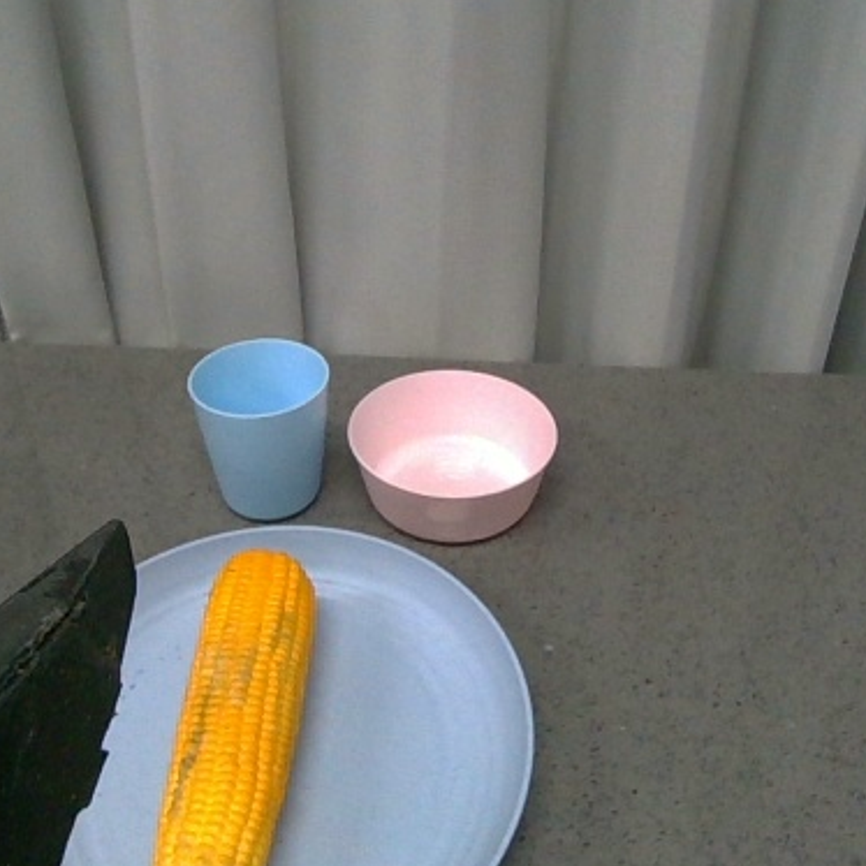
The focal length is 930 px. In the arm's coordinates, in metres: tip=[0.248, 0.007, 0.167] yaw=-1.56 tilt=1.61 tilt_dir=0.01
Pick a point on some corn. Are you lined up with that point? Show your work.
Corn: pixel (248, 672)
Going straight down, the gripper lands: below the image
Error right in the image ≈ -0.082 m
Error up in the image ≈ 0.195 m
Image right, in the arm's axes = (cos(yaw), sin(yaw)) = (cos(-1.56), sin(-1.56)) = (0.011, -1.000)
Image up, in the arm's axes = (-sin(yaw), cos(yaw)) = (1.000, 0.011)
Move = error right × image right + error up × image up = -0.082 × (0.011, -1.000) + 0.195 × (1.000, 0.011) = (0.194, 0.084) m
Goal = tip + move = (0.248, 0.007) + (0.194, 0.084) = (0.442, 0.091) m
Length of the move = √(0.194² + 0.084²) = 0.211 m
Lined up (within 0.02 m)? 0.211 ≥ 0.02, so no
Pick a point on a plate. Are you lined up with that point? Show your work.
Plate: pixel (408, 788)
Going straight down, the gripper lands: below the image
Error right in the image ≈ -0.016 m
Error up in the image ≈ 0.173 m
Image right, in the arm's axes = (cos(yaw), sin(yaw)) = (cos(-1.56), sin(-1.56)) = (0.011, -1.000)
Image up, in the arm's axes = (-sin(yaw), cos(yaw)) = (1.000, 0.011)
Move = error right × image right + error up × image up = -0.016 × (0.011, -1.000) + 0.173 × (1.000, 0.011) = (0.173, 0.018) m
Goal = tip + move = (0.248, 0.007) + (0.173, 0.018) = (0.421, 0.025) m
Length of the move = √(0.173² + 0.018²) = 0.174 m
Lined up (within 0.02 m)? 0.174 ≥ 0.02, so no
